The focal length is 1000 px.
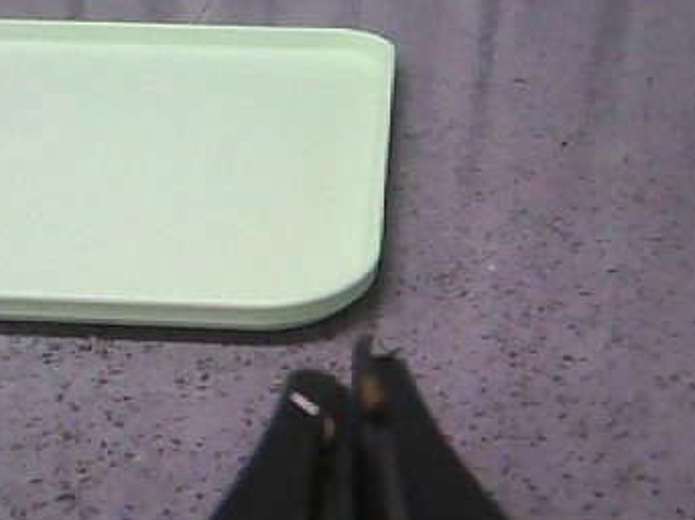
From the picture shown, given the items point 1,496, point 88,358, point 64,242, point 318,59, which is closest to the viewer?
point 1,496

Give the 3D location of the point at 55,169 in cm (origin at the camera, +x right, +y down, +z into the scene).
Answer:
(-11.3, -3.5, 38.4)

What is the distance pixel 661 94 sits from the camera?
1.517 ft

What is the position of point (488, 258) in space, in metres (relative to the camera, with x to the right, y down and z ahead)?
(0.046, 0.000, 0.329)

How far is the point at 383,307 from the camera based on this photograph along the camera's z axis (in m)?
0.304

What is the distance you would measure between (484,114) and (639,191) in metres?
0.091

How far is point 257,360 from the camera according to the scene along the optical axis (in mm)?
280

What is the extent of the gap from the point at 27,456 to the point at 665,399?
16.1 centimetres

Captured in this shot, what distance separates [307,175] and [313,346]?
109mm

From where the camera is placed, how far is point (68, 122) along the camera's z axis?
0.424 meters

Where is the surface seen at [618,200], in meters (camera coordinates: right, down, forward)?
(0.099, -0.022, 0.366)

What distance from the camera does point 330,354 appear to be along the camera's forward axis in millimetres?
283

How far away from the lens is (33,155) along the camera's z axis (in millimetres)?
395

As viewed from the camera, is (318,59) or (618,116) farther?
(318,59)

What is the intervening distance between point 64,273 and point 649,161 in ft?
0.746

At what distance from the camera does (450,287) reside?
0.314 m

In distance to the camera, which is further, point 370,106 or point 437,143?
point 370,106

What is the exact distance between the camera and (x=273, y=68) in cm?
48.6

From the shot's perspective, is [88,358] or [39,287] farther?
[39,287]

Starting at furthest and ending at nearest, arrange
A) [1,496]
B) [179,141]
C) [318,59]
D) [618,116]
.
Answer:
[318,59] → [618,116] → [179,141] → [1,496]

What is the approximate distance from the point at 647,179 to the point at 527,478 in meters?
0.177

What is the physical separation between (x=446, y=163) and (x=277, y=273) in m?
0.108

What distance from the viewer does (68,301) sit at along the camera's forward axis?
0.928ft
